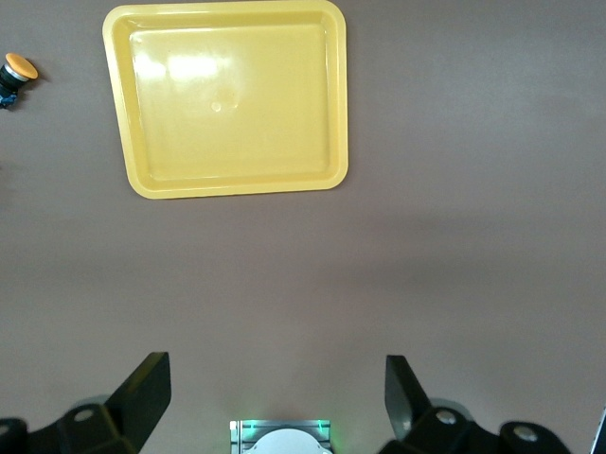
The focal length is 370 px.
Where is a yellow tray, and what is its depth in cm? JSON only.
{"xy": [230, 90], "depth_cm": 55.4}
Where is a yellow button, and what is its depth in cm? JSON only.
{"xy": [20, 65], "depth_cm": 50.3}
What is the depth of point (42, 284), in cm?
61.5
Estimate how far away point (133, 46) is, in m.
0.529
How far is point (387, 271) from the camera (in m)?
0.646
